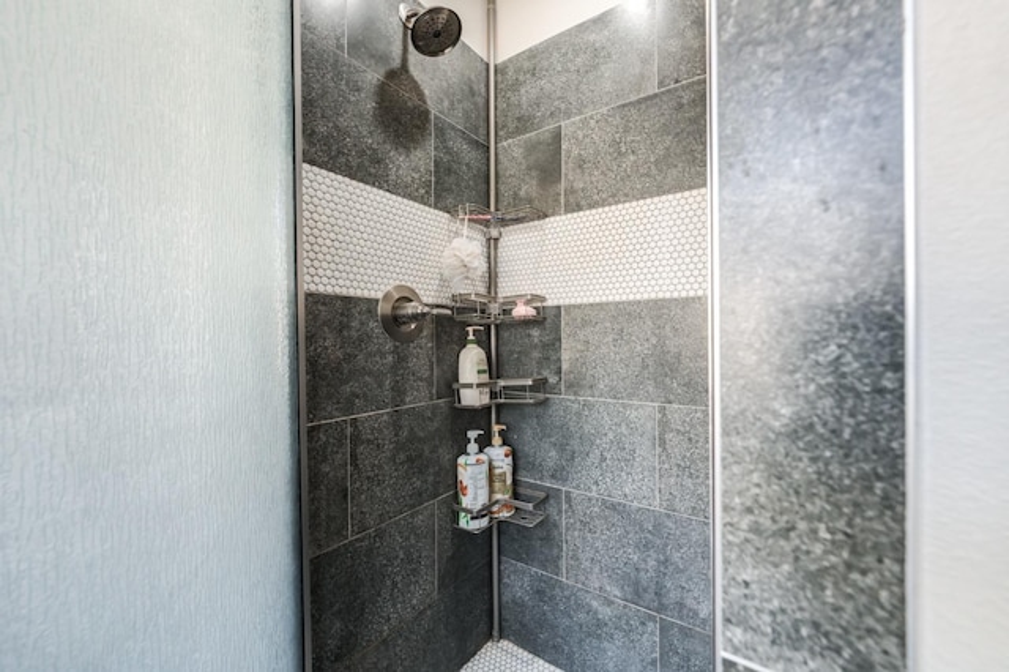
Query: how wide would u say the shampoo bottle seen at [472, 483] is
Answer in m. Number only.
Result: 0.09
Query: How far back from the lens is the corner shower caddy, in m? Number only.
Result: 1.35
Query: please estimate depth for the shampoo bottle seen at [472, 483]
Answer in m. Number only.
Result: 1.26
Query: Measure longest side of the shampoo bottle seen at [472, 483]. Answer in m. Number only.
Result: 0.27
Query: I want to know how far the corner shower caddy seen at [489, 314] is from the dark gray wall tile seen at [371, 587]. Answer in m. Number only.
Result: 0.75
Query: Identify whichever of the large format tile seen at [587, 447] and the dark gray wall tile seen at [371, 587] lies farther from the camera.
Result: large format tile
